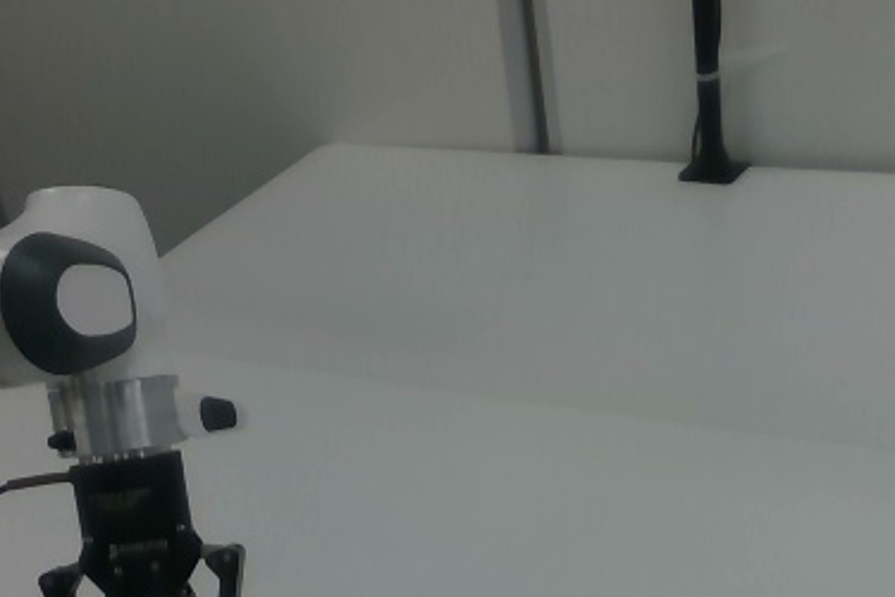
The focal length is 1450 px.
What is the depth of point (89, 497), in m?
0.982
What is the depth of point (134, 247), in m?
0.975
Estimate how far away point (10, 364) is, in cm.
88.5
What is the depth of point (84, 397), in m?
0.964
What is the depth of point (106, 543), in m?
1.007
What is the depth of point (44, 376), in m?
0.900
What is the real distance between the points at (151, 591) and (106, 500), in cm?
7.5
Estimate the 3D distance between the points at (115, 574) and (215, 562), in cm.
6.8
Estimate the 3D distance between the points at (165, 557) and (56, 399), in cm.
13.1
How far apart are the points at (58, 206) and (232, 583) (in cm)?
27.9
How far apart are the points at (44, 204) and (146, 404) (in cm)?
14.5
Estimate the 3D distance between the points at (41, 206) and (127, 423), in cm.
15.1
